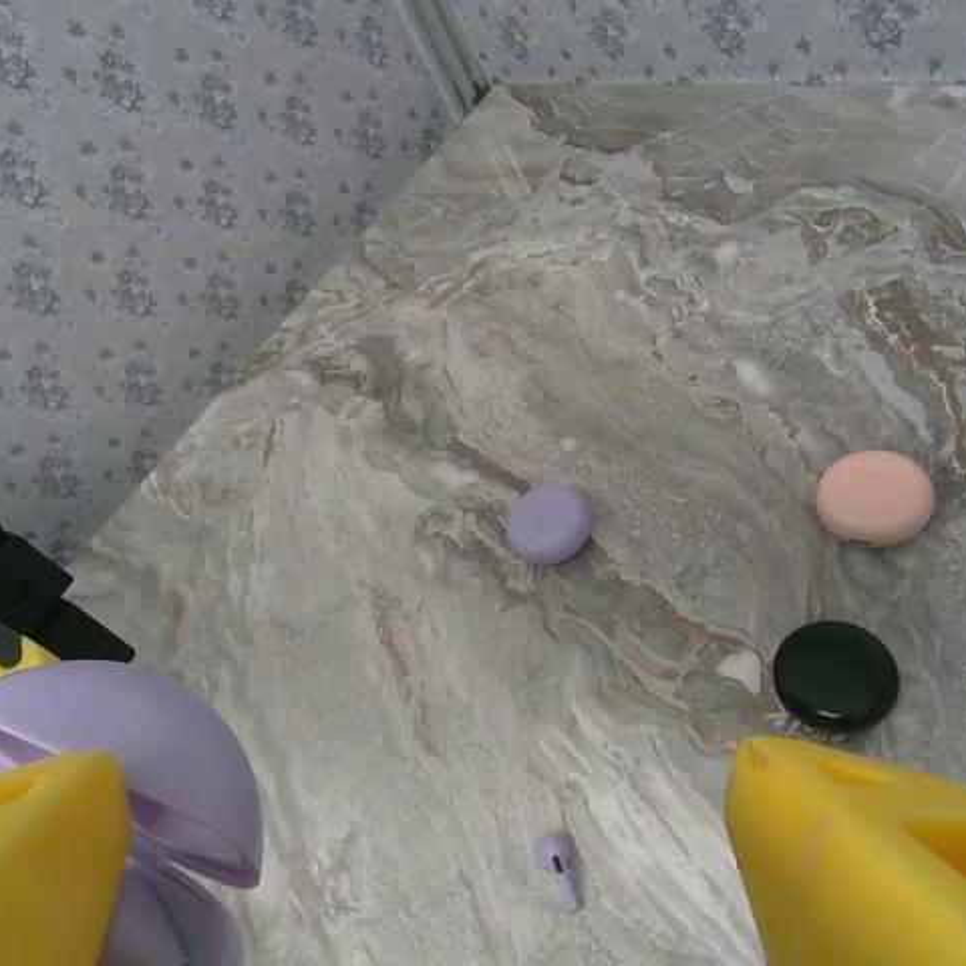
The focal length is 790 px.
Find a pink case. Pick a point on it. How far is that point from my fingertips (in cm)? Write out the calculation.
Where the fingertips would meet: pixel (426, 780), depth: about 9.4 cm
Pink case: pixel (876, 498), depth: about 36.7 cm
Ahead = object depth - fingertip depth = 36.7 - 9.4 = 27.3 cm
Right of the fingertips: about 21.4 cm
Down from the fingertips: about -2.8 cm
Total distance = sqrt(ahead^2 + right^2 + down^2) = sqrt(27.3^2 + 21.4^2 + (-2.8)^2) = 34.8 cm
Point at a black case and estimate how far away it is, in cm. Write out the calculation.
Position in the image: (836, 675)
Edge pixels: (837, 620), (837, 733)
Apparent size = 733 - 620 = 113 px
True size: about 4.8 cm
Distance from the camera = focal length * true size / apparent size = 790 * 4.8 / 113 = 33.6 cm
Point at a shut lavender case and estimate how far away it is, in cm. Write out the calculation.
Position in the image: (550, 524)
Edge pixels: (506, 525), (590, 525)
Apparent size = 590 - 506 = 84 px
True size: about 4.9 cm
Distance from the camera = focal length * true size / apparent size = 790 * 4.9 / 84 = 46.1 cm
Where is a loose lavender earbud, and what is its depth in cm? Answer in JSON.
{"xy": [556, 868], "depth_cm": 35.2}
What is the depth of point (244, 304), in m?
0.788
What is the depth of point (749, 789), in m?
0.089
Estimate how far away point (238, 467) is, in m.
0.652
